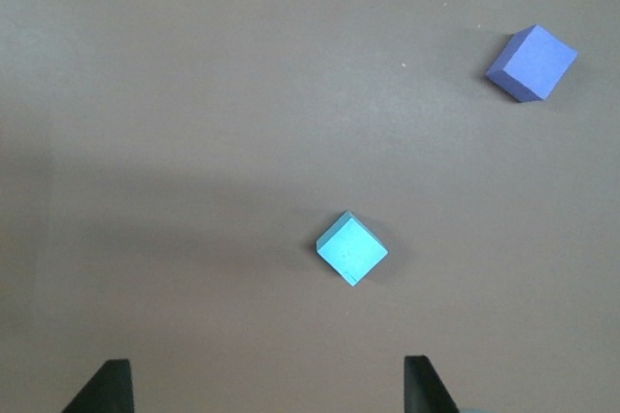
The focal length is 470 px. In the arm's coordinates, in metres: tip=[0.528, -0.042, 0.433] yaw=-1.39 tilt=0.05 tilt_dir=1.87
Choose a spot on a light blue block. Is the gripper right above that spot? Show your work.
Light blue block: pixel (348, 246)
Spot straight below the gripper: (304, 199)
Gap right in the picture ≈ 0.054 m
Gap up in the picture ≈ -0.049 m
Picture right, in the arm's axes = (cos(yaw), sin(yaw)) = (cos(-1.39), sin(-1.39)) = (0.180, -0.984)
Picture up, in the arm's axes = (-sin(yaw), cos(yaw)) = (0.984, 0.180)
Move = gap right × picture right + gap up × picture up = 0.054 × (0.180, -0.984) + (-0.049) × (0.984, 0.180) = (-0.038, -0.062) m
Goal = tip + move = (0.528, -0.042) + (-0.038, -0.062) = (0.490, -0.104) m
Length of the move = √((-0.038)² + (-0.062)²) = 0.073 m
Lined up (within 0.02 m)? 0.073 ≥ 0.02, so no
